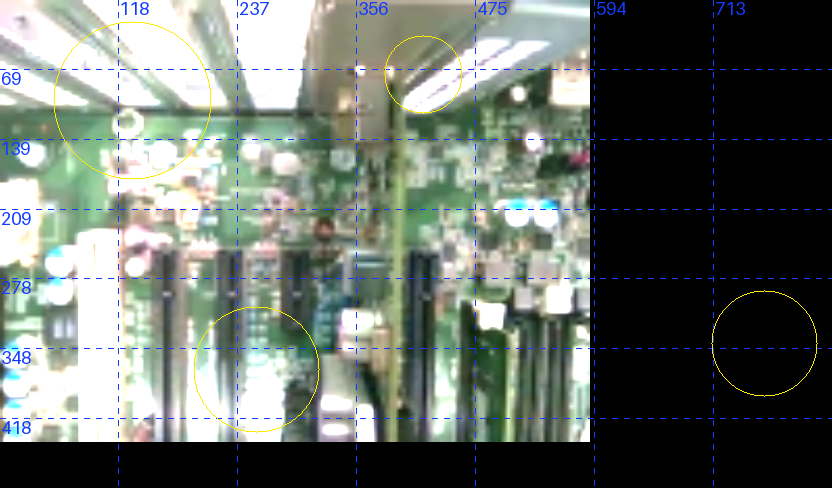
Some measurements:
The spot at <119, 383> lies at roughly 18 cm from the camera.
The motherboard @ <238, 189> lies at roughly 19 cm from the camera.
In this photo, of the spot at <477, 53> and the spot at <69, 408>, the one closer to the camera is the spot at <477, 53>.
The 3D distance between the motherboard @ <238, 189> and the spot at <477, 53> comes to 10 cm.
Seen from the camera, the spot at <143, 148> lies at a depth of 19 cm.
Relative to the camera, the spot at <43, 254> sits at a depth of 19 cm.
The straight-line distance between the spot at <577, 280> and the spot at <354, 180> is 8 cm.
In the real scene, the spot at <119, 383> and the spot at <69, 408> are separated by 2 cm, point to point.
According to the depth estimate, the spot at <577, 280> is 19 cm from the camera.
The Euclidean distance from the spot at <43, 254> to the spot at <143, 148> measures 5 cm.
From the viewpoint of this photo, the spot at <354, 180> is 19 cm away.
